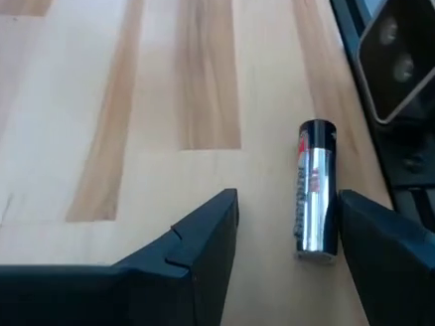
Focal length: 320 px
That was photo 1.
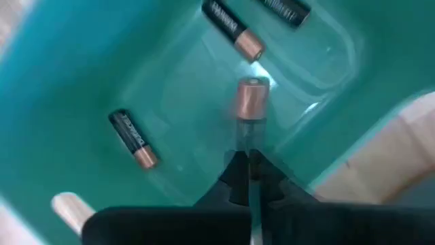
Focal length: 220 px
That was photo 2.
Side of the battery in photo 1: right.
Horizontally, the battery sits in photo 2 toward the left.
